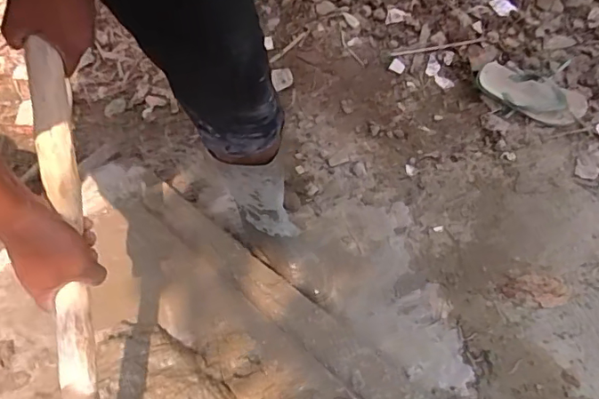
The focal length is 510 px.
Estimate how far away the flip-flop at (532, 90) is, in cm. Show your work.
Opposite edges: (480, 69), (582, 118)
Actual size ≈ 27.6 cm
Size in pixels = √((582 - 480)² + (118 - 69)²) = 113 px
Depth = focal length × actual size / size in pixels = 510 × 27.6 / 113 = 124.6 cm
